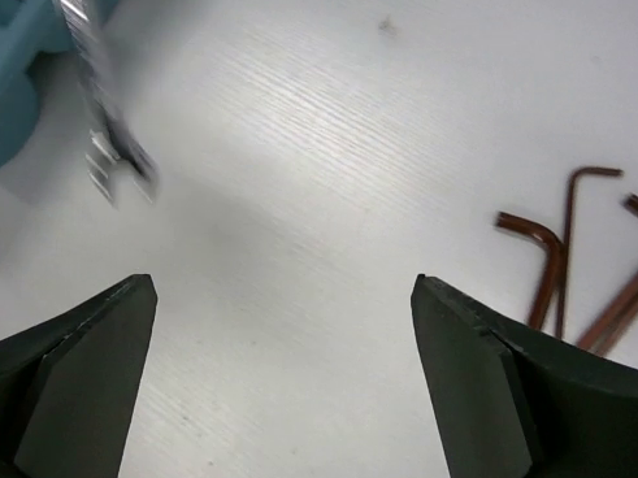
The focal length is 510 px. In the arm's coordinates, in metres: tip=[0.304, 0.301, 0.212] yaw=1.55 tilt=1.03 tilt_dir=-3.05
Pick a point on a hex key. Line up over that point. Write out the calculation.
Hex key: at (523, 226)
Going straight down, the gripper lands at: (342, 293)
Offset right in the image ≈ 0.118 m
Offset up in the image ≈ 0.040 m
Image right, in the arm's axes = (cos(yaw), sin(yaw)) = (cos(1.55), sin(1.55)) = (0.021, 1.000)
Image up, in the arm's axes = (-sin(yaw), cos(yaw)) = (-1.000, 0.021)
Move = offset right * image right + offset up * image up = 0.118 * (0.021, 1.000) + 0.040 * (-1.000, 0.021) = (-0.038, 0.119) m
New position = tip + move = (0.304, 0.301) + (-0.038, 0.119) = (0.266, 0.420) m
Length of the move = sqrt((-0.038)^2 + 0.119^2) = 0.125 m
Lined up to begin with (within 0.02 m)? 0.125 >= 0.02, so no
